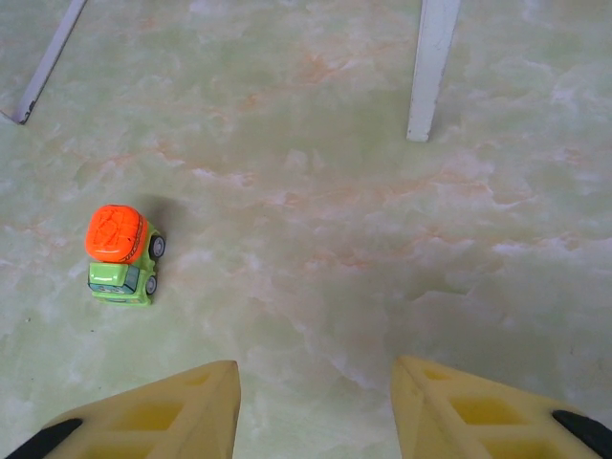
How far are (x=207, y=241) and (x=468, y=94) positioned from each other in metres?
0.178

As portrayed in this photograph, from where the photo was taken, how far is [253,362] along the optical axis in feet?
0.613

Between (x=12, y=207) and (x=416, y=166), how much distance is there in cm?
26.0

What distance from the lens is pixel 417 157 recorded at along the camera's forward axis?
21.3 cm

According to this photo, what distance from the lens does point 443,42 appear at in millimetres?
146

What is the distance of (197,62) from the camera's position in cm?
26.5

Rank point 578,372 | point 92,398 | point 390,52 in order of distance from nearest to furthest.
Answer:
point 578,372 < point 92,398 < point 390,52

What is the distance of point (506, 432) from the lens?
0.190 ft

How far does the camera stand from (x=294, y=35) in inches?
10.22

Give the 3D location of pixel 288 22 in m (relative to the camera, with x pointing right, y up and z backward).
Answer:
(-0.015, 0.149, -0.265)

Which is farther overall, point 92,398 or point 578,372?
point 92,398

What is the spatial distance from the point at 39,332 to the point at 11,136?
0.151m

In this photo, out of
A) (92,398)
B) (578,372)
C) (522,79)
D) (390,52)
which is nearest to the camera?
(578,372)

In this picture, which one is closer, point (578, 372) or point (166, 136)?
point (578, 372)

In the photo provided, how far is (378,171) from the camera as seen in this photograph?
213 mm

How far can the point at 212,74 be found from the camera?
258 mm

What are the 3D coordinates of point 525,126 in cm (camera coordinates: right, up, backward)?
(12.3, 5.9, -21.0)

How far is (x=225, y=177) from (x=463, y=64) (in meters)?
0.164

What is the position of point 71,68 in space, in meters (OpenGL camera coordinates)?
(-0.182, 0.124, -0.282)

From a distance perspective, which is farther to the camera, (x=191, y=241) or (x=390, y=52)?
(x=390, y=52)

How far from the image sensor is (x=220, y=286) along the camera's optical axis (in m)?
0.203

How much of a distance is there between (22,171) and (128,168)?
8.1cm
